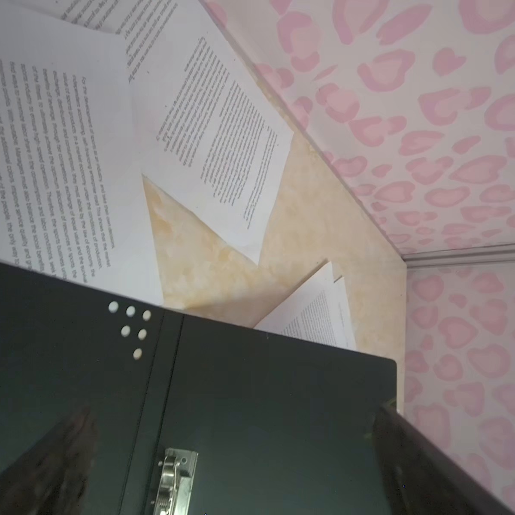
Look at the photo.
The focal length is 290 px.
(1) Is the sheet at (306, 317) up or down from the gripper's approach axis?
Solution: You'd move down.
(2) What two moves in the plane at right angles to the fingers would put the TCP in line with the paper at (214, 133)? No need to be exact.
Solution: Adjust 14 millimetres left and 59 millimetres up.
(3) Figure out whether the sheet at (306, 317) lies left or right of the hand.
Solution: right
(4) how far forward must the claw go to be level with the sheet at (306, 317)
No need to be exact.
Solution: Something like 273 millimetres.
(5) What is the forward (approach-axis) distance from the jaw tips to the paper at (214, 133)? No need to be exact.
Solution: Looks like 283 millimetres.
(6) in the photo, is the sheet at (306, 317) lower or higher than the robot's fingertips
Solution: The sheet at (306, 317) is higher in the photo.
